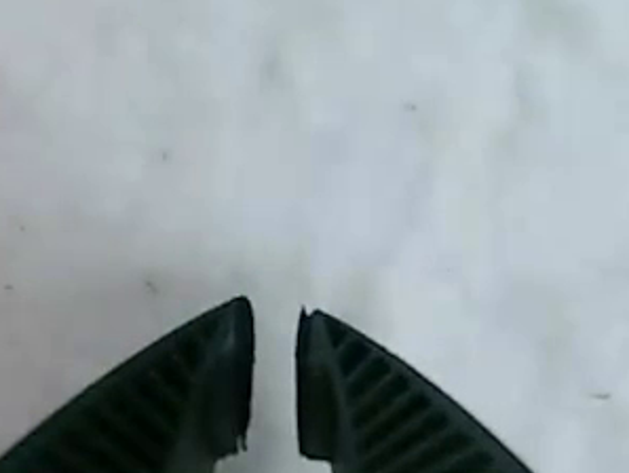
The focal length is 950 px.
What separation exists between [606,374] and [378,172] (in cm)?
5.4

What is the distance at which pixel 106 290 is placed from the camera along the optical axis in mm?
168

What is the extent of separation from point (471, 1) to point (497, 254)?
0.047 m

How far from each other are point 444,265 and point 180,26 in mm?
64

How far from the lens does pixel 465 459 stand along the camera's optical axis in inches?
4.17

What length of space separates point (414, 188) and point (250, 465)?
5.7cm

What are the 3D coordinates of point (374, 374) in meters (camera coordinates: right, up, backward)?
(0.008, -0.018, -0.121)

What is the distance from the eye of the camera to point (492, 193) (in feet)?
0.562

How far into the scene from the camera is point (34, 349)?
0.167 metres

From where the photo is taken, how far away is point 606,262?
0.559 ft

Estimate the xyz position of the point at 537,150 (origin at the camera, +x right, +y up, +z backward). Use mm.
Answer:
(40, 16, -172)

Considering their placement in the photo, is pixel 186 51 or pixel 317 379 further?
pixel 186 51

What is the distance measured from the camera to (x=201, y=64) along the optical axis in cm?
17.2

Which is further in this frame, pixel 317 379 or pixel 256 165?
pixel 256 165

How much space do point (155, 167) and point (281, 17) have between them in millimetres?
36

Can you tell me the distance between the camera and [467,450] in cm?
10.7

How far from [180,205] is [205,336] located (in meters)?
0.046

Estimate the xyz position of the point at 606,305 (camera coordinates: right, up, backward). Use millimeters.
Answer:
(52, -12, -170)

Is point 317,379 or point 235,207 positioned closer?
point 317,379

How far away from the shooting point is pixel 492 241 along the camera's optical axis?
0.171 m

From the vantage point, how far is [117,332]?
0.167m
